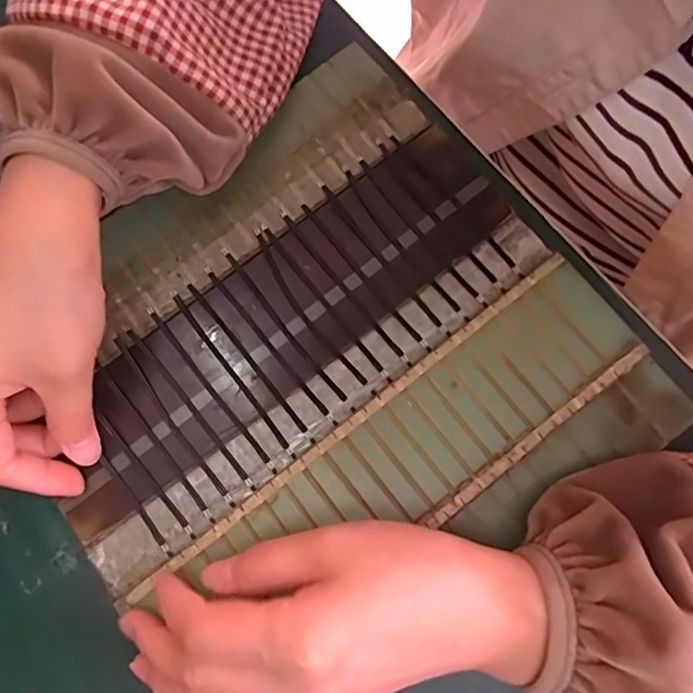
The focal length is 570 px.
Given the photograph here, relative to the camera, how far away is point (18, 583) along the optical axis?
264mm

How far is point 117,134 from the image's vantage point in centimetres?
21.9

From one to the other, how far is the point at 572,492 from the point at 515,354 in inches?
2.62

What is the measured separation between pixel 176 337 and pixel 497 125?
20.9 centimetres

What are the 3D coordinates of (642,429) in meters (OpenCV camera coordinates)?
(0.139, 0.039, 0.287)

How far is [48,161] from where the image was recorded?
21.5 cm

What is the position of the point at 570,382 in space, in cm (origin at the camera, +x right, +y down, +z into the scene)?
(10.6, 1.7, 28.6)

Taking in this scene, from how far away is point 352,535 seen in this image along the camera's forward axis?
0.23 m

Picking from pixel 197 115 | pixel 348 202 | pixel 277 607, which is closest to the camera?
pixel 277 607

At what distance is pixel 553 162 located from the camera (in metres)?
0.37

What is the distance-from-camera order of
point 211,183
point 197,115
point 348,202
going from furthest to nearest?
1. point 348,202
2. point 211,183
3. point 197,115

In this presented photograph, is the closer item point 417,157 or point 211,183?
point 211,183

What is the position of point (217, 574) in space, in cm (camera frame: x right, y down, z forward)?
(-5.5, 9.5, 24.0)

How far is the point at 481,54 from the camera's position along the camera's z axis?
0.911 ft

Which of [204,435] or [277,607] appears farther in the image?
[204,435]

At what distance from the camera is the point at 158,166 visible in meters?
0.23

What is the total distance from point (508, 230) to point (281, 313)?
0.408ft

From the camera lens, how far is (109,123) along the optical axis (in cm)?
21.6

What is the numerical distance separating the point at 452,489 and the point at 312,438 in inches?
2.71

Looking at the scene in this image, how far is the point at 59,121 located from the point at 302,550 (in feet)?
0.63

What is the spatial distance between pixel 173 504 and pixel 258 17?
0.798ft

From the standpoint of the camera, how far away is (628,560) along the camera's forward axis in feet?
0.71

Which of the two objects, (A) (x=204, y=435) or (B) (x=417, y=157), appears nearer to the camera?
(A) (x=204, y=435)
